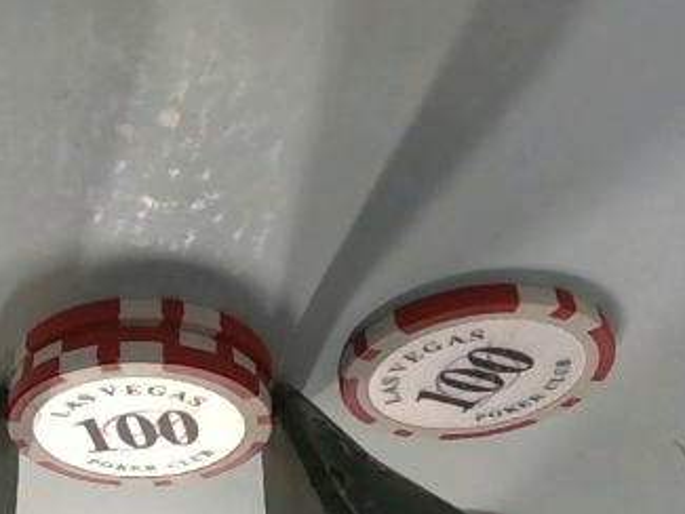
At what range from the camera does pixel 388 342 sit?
0.134 meters

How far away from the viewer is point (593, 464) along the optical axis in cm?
18.1

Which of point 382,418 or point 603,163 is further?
point 382,418

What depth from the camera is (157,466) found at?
0.141 meters

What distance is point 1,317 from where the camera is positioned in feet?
0.400

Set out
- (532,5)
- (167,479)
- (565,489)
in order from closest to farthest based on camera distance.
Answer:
(532,5), (167,479), (565,489)

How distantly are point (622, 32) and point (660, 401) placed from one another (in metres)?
0.082

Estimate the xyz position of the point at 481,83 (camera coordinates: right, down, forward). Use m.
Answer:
(0.014, -0.018, 0.101)

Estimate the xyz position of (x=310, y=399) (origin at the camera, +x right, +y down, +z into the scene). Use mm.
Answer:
(-6, 23, 148)

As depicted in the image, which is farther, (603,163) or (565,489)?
(565,489)

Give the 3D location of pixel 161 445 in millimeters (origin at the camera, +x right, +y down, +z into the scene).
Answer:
(-28, 29, 135)

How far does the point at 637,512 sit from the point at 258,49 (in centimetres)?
14.8

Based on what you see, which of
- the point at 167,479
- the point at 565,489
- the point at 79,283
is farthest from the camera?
the point at 565,489

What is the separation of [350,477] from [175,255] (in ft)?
0.118

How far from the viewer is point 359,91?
0.099 metres

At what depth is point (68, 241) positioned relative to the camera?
0.111 metres

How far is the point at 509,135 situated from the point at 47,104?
51 mm

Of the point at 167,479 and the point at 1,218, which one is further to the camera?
the point at 167,479

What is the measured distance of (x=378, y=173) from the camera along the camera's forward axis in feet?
0.360

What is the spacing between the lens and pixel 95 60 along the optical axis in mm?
90

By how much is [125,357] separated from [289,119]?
4.0 centimetres

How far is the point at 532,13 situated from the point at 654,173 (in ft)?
0.103

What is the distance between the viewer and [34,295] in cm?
11.9
